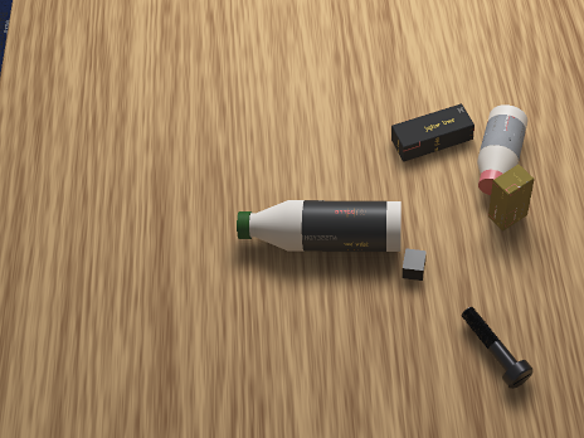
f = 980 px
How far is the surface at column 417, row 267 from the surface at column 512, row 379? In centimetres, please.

16.0 cm

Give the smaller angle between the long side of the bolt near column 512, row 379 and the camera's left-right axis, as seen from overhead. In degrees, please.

60°

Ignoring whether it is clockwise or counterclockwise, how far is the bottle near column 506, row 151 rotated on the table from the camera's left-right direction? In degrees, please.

72°

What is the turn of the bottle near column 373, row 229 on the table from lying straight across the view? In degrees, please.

4°

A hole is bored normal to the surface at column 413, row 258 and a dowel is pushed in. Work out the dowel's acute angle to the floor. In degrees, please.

90°

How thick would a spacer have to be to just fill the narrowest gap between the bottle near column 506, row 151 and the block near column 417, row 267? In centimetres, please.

10.5 cm

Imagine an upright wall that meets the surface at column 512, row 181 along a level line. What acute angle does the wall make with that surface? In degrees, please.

89°

